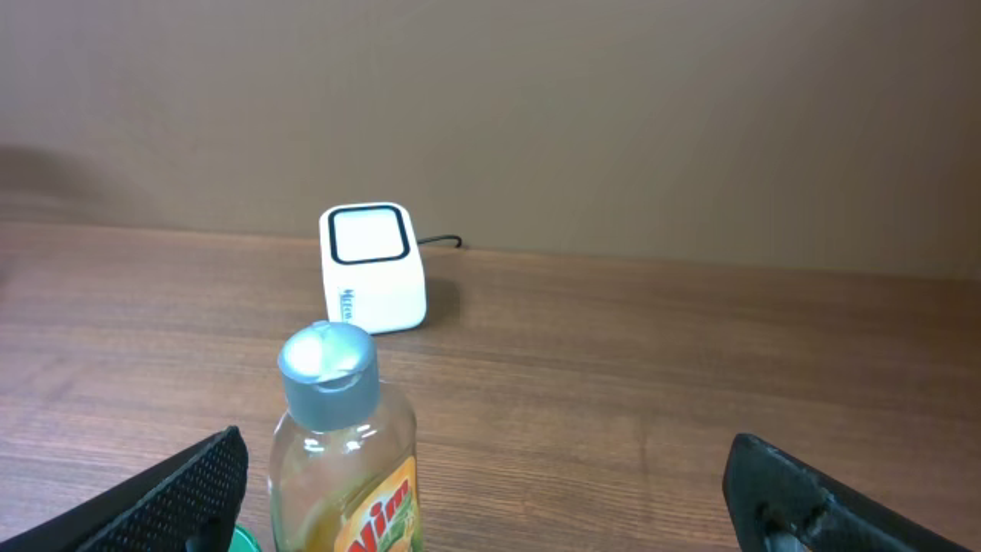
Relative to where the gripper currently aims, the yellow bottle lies 0.05 meters left and 0.05 meters down.
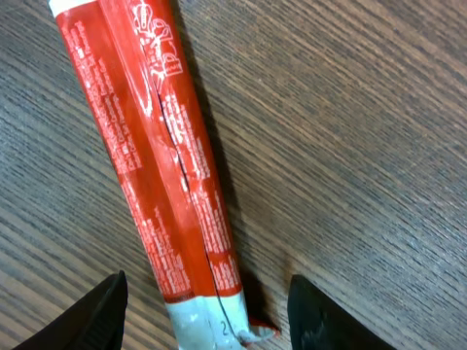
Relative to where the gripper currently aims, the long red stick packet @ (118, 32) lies 0.02 meters left and 0.07 meters up.
